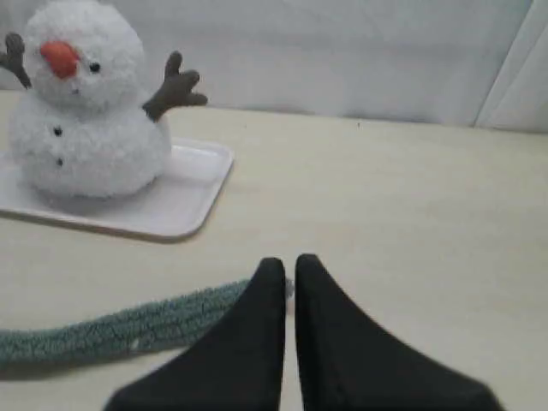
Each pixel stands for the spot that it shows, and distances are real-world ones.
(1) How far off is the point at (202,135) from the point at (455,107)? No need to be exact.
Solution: 41 cm
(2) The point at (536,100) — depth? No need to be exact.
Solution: 68 cm
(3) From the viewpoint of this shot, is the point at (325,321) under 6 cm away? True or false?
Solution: false
